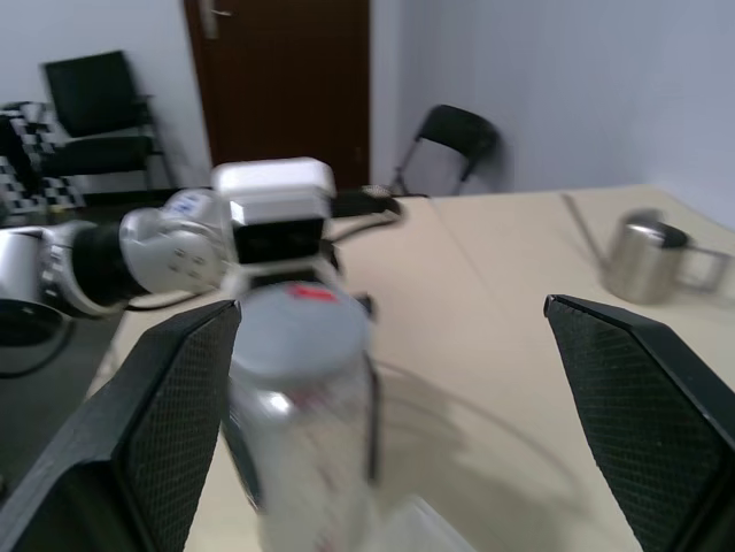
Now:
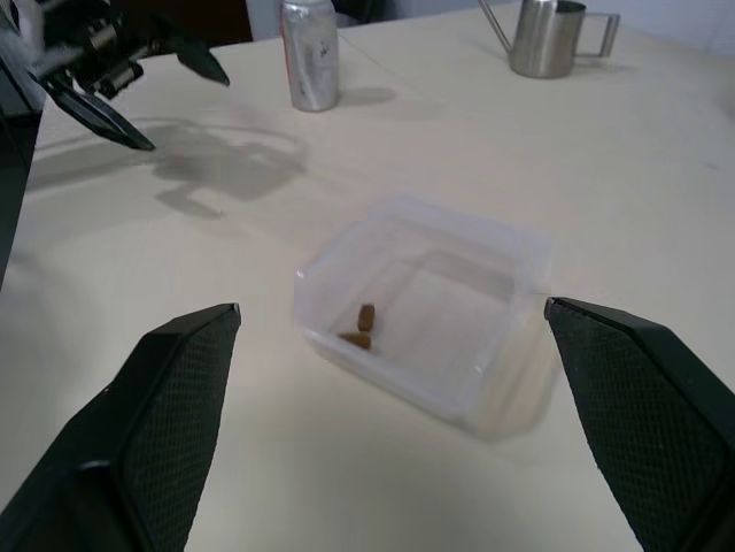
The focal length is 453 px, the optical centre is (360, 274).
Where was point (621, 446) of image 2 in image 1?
on the gripper
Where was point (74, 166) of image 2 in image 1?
hidden
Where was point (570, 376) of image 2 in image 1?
on the gripper
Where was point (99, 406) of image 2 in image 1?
on the gripper
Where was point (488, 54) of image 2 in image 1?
[580, 257]
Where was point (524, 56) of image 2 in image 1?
[616, 277]
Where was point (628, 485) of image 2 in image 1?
on the gripper
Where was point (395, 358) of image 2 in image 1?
out of view
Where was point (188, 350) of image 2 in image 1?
on the gripper
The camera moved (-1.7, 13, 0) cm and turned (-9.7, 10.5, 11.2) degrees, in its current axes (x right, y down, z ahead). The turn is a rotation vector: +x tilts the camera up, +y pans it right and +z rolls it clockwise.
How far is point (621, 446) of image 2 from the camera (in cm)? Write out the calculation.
In image 1: it moves with the camera, so can't triangulate
Depth by eye ~ 7.5 cm
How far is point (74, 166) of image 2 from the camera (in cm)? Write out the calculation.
In image 1: hidden, so can't triangulate
Depth by eye ~ 41.3 cm
